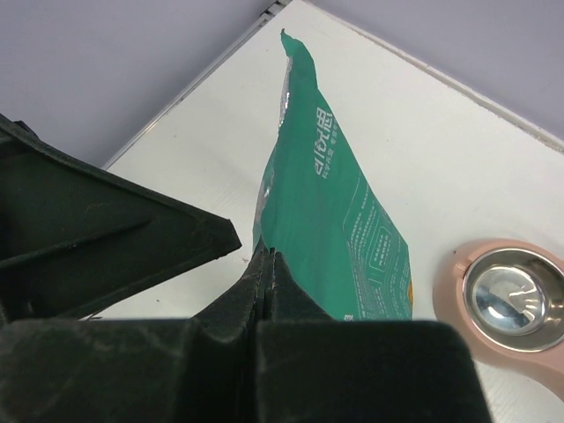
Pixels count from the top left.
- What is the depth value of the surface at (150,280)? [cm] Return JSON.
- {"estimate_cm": 12.7}
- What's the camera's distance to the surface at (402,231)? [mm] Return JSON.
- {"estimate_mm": 491}
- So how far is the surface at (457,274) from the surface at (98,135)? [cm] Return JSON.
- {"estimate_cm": 61.7}
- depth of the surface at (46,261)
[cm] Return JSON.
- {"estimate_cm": 11.6}
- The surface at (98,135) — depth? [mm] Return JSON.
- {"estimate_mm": 614}
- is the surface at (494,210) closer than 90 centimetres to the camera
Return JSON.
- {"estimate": true}
